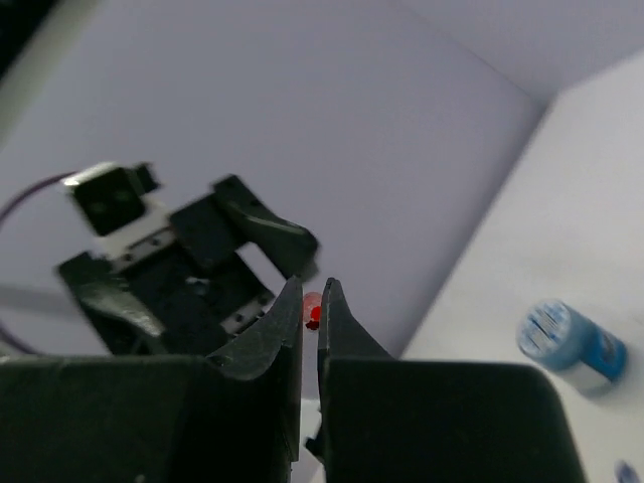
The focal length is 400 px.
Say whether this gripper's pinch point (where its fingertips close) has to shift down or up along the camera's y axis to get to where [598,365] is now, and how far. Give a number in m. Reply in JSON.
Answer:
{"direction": "down", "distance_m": 0.097}

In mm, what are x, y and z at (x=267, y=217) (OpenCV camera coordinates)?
(-39, -13, 244)

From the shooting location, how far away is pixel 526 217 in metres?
0.638

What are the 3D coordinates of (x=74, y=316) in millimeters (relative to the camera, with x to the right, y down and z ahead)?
(-484, 147, 739)

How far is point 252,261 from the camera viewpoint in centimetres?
78.7

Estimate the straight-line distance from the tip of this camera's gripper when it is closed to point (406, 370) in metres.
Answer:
0.117

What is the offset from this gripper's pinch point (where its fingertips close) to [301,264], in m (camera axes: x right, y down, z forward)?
(-0.012, -0.004, 0.086)

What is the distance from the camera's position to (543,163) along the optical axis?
686mm

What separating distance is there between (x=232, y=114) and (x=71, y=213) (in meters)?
0.367

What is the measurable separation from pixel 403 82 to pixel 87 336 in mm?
824

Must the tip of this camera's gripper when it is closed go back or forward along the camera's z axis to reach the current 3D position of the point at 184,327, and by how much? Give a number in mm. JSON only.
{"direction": "forward", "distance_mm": 103}

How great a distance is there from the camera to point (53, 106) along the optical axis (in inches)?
30.45

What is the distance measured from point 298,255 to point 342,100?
2.255 ft

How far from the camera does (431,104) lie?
34.23 inches

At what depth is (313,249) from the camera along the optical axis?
217mm

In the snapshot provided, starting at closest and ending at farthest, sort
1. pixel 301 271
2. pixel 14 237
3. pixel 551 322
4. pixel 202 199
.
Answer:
1. pixel 301 271
2. pixel 202 199
3. pixel 551 322
4. pixel 14 237

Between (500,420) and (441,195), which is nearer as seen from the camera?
(500,420)

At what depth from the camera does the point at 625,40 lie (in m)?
0.642

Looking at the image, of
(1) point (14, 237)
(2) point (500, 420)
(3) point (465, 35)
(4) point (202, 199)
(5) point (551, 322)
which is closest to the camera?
(2) point (500, 420)

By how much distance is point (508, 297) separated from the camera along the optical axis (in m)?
0.562

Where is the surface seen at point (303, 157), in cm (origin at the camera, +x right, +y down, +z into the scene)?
(-5.8, -17.0, 83.1)

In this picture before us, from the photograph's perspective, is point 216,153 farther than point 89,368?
Yes

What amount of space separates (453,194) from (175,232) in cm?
70.7

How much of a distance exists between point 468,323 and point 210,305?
1.538ft

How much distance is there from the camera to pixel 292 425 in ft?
0.258

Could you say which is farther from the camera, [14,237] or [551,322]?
[14,237]

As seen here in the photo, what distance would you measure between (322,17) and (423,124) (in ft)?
1.036
